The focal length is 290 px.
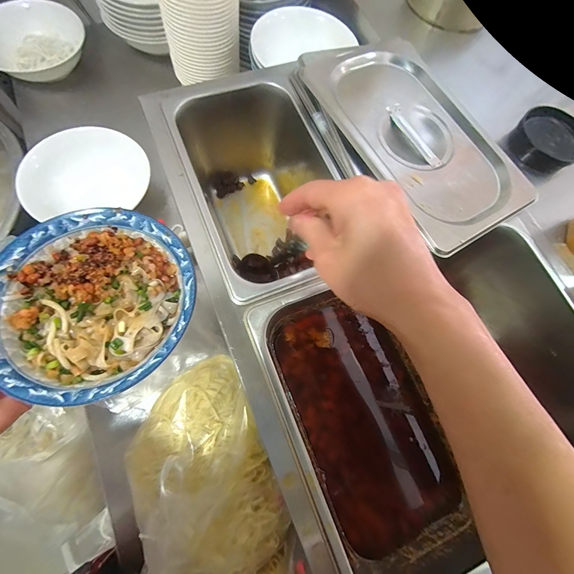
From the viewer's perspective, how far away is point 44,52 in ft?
1.938

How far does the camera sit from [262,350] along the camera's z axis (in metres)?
0.256

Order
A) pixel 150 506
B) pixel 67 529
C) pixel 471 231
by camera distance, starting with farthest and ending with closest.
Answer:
1. pixel 67 529
2. pixel 150 506
3. pixel 471 231

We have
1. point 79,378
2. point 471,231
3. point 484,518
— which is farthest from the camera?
point 471,231

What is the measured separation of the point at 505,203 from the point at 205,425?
0.436 m

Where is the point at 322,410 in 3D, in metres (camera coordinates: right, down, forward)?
(0.036, 0.126, 0.293)

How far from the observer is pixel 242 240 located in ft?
1.455

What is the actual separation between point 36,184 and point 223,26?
1.363ft

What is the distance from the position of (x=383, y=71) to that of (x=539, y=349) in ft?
1.316

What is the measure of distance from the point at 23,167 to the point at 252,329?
1.699 ft

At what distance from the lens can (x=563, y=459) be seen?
0.120 meters

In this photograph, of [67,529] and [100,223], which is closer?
[100,223]

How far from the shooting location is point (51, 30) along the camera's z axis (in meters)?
0.599

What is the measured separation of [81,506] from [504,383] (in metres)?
0.672

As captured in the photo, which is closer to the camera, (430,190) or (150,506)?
(430,190)

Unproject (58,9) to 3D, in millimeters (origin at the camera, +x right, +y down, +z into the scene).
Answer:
(-465, -564, 588)

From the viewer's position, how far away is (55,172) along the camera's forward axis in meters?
0.510

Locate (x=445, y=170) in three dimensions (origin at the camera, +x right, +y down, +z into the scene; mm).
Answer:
(173, -127, 316)

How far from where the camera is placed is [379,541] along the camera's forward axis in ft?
0.848

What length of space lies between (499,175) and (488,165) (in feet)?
0.053

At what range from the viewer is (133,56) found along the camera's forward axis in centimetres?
64.2

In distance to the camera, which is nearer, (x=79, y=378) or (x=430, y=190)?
(x=79, y=378)

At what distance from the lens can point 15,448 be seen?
0.556m
